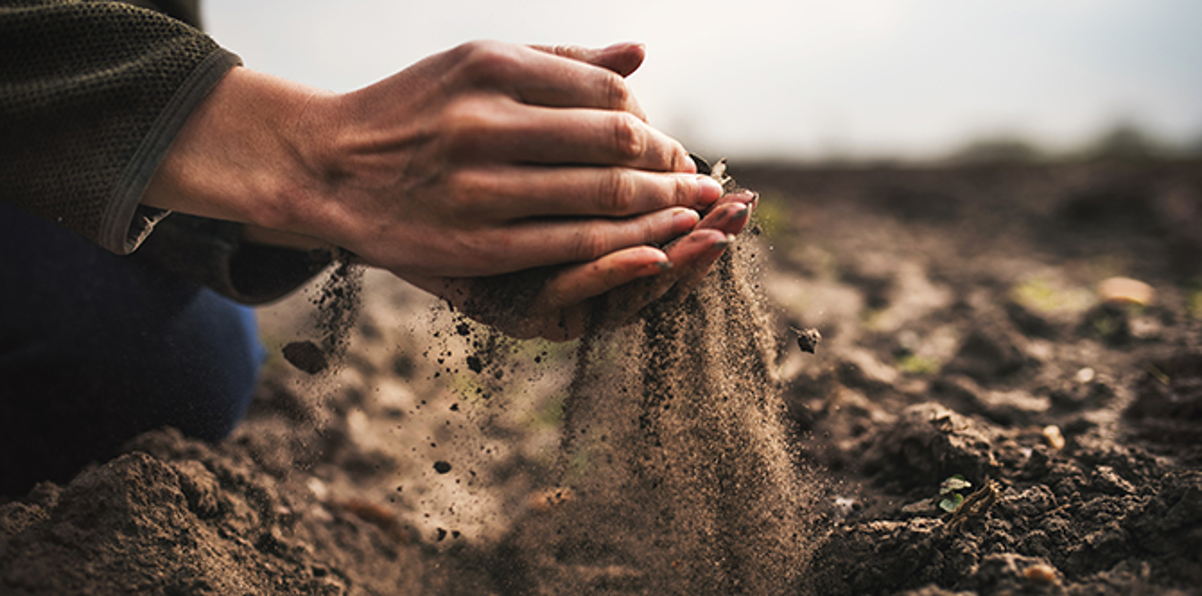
depth reading for the ribbed cuff at (151, 155) ... 286 mm
